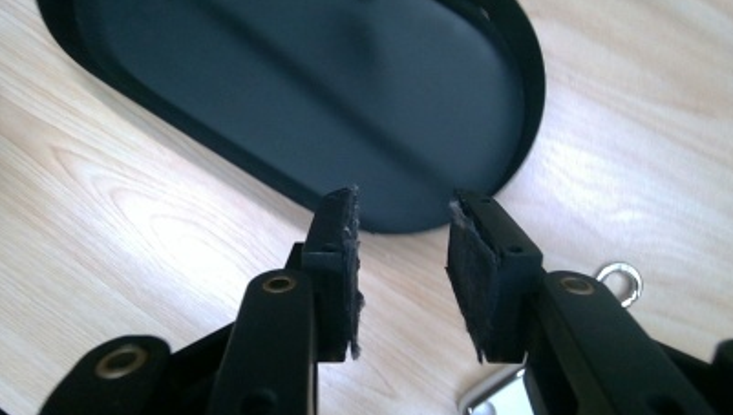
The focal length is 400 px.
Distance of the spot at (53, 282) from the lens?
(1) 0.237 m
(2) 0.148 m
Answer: (1)
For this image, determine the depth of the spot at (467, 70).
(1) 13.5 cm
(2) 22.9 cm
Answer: (2)
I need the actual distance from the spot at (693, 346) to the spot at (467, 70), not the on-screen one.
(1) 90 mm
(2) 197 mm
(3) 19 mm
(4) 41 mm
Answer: (2)
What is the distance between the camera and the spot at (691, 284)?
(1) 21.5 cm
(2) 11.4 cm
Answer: (1)
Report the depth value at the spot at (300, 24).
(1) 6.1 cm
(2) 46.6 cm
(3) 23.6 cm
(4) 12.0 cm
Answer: (3)
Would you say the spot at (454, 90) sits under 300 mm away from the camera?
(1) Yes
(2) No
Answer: (1)
